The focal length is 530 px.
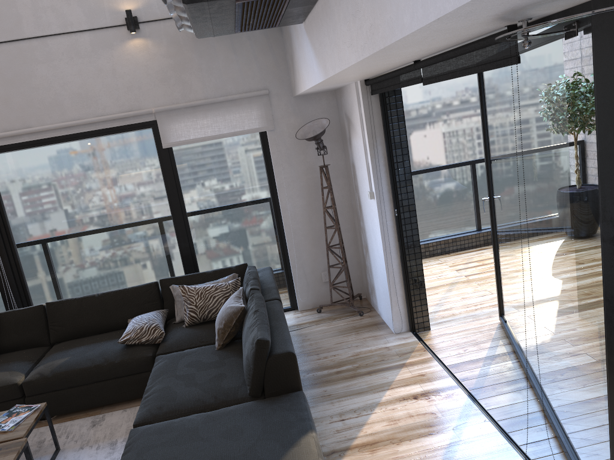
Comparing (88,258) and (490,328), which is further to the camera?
(88,258)

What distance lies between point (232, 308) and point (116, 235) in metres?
1.83

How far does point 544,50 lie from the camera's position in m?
2.26

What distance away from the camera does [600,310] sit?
1.97 meters

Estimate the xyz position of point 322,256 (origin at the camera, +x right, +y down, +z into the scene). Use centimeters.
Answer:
(15, 18, 523)

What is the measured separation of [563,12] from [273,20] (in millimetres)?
1957

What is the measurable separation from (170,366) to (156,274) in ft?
5.60

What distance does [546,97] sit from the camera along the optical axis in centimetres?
231

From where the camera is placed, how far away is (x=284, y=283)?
17.5ft

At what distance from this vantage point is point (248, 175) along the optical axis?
506 cm

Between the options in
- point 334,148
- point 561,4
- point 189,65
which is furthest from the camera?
point 334,148

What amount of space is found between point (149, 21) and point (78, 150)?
130 cm

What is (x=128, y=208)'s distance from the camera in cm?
497

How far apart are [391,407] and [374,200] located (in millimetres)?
1622

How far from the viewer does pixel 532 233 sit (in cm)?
291

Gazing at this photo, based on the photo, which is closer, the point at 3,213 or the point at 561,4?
the point at 561,4

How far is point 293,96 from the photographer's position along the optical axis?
4825 millimetres

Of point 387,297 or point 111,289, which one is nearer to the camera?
point 387,297

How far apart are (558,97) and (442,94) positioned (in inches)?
1578

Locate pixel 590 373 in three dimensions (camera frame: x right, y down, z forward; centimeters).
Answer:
(116, 56, 219)

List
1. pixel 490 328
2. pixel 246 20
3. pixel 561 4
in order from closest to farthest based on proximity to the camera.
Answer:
pixel 561 4, pixel 246 20, pixel 490 328

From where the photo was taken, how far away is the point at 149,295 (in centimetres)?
458

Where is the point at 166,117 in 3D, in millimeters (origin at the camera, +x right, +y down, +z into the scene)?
(-1259, -1085, 4761)
